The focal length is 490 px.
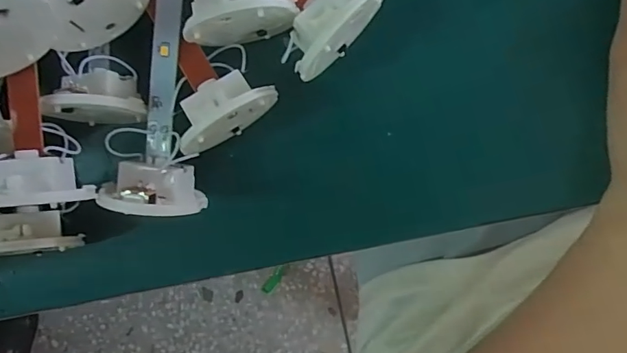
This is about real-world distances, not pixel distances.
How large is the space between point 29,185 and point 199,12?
7.5 cm

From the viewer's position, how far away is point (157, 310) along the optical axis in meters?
0.968

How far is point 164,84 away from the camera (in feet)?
0.556

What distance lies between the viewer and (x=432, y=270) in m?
0.305

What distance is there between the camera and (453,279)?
0.295 m

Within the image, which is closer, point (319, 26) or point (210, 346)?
point (319, 26)

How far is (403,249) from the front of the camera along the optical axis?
1.076ft

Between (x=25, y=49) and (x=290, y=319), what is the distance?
877 millimetres

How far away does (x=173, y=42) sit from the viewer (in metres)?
0.168

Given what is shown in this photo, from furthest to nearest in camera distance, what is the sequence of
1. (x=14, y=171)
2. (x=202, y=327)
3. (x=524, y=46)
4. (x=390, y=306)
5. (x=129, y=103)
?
(x=202, y=327) → (x=390, y=306) → (x=524, y=46) → (x=129, y=103) → (x=14, y=171)

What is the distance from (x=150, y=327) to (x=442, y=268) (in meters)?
0.820

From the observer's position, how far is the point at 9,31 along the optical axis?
0.131 metres

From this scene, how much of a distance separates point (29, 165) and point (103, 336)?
95.5 centimetres

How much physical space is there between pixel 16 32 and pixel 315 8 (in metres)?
0.089

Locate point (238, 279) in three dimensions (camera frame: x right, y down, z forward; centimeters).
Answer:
(-14.8, 20.2, 94.9)

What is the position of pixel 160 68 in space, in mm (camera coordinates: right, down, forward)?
(-54, -38, 169)

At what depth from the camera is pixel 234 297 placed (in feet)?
3.160

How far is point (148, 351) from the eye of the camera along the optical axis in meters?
0.974

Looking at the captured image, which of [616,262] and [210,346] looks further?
[210,346]

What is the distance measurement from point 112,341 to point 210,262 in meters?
0.910

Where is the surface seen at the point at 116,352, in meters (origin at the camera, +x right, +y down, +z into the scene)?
(-0.404, 0.362, 0.976)

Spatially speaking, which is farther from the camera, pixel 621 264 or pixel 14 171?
pixel 621 264

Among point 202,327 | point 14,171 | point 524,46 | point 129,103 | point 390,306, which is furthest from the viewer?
point 202,327
